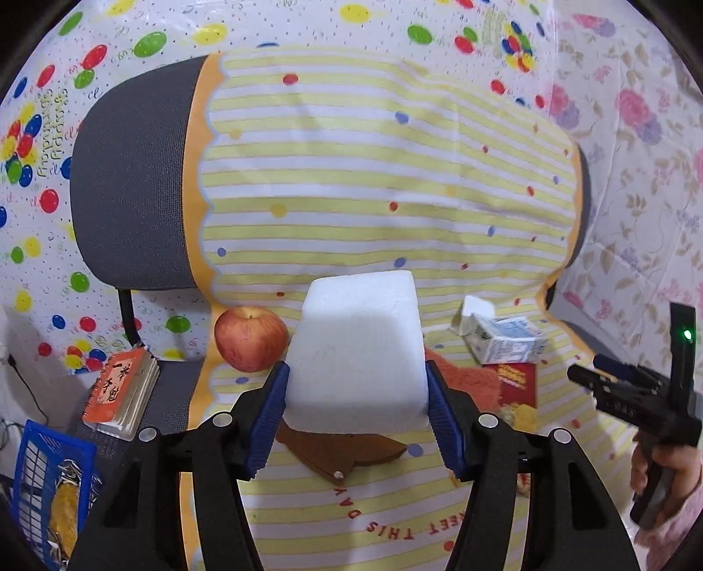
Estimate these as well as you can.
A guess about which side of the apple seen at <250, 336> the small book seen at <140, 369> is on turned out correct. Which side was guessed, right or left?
left

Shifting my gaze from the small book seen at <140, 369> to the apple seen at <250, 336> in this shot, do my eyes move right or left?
right

